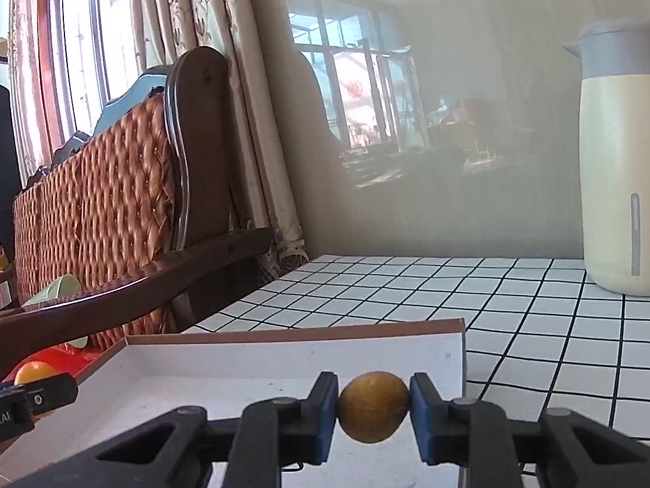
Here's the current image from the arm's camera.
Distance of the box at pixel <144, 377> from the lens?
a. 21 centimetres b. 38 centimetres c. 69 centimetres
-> b
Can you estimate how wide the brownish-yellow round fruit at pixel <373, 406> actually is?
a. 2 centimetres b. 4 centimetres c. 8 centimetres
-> a
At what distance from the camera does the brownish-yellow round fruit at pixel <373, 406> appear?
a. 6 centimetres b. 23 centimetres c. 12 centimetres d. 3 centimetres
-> c
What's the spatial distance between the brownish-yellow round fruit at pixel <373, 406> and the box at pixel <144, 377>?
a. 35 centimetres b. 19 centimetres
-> a
